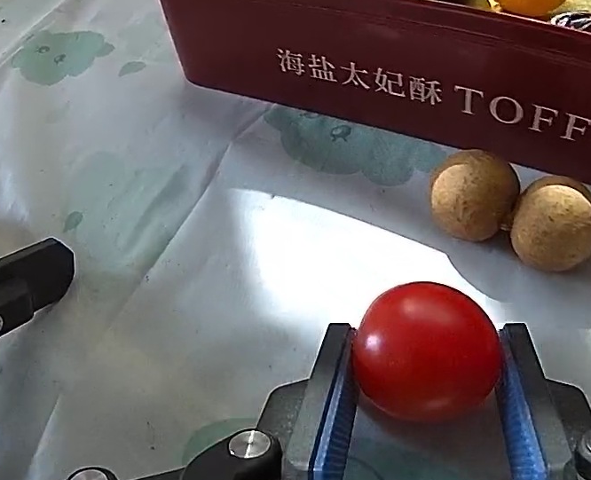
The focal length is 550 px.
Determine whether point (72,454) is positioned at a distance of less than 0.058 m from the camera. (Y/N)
N.
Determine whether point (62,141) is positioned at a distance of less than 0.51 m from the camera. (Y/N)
Y.
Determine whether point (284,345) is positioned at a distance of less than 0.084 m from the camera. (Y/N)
N.
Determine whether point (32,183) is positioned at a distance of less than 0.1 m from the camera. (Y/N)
N.
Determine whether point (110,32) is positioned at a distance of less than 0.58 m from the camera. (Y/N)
Y.
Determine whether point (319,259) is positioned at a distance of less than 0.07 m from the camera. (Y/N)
N.
